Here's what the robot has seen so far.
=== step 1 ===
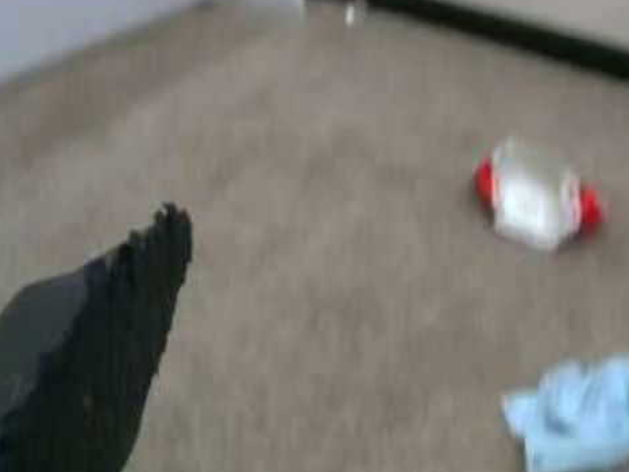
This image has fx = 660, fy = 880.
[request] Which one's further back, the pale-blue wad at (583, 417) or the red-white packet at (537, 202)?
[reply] Of the pair the pale-blue wad at (583, 417) and the red-white packet at (537, 202), the one farther out is the red-white packet.
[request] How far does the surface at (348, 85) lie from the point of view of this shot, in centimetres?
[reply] The camera is separated from the surface at (348, 85) by 101 cm.
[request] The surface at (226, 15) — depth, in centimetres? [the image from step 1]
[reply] From the lens, the surface at (226, 15) is about 121 cm away.
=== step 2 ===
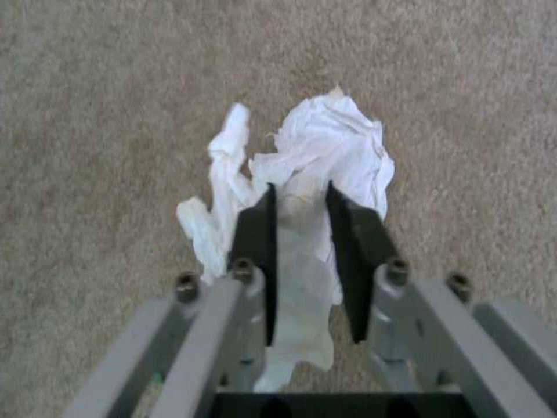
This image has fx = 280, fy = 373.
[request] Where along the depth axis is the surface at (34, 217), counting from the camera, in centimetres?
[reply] The depth of the surface at (34, 217) is 16 cm.
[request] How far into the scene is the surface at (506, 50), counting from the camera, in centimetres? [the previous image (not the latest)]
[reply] The surface at (506, 50) sits 120 cm from the camera.
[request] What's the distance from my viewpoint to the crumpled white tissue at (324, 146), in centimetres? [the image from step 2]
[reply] Along the camera's viewing axis, the crumpled white tissue at (324, 146) is 14 cm out.
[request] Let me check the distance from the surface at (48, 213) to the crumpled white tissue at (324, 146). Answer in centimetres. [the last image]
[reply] From the surface at (48, 213) to the crumpled white tissue at (324, 146) it is 16 cm.
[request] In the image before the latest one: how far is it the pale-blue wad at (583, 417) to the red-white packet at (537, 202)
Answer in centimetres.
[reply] The straight-line distance between the pale-blue wad at (583, 417) and the red-white packet at (537, 202) is 27 cm.
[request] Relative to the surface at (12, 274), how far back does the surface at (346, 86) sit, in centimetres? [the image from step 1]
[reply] Subtracting the depth of the surface at (12, 274) from that of the surface at (346, 86) gives 38 cm.
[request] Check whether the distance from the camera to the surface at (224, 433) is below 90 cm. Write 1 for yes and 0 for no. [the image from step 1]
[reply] 1
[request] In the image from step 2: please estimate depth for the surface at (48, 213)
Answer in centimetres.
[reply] Measured from the camera, the surface at (48, 213) is 16 cm away.
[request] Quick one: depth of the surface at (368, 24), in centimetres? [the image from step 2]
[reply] The scene depth at the surface at (368, 24) is 17 cm.
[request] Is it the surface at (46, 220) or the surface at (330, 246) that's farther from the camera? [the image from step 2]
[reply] Of the two, the surface at (46, 220) and the surface at (330, 246), the farther is the surface at (46, 220).
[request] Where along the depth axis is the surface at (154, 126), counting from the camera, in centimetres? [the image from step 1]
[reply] Judging by eye, the surface at (154, 126) is 86 cm from the camera.
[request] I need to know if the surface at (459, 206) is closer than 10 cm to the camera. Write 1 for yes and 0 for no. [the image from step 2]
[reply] 0
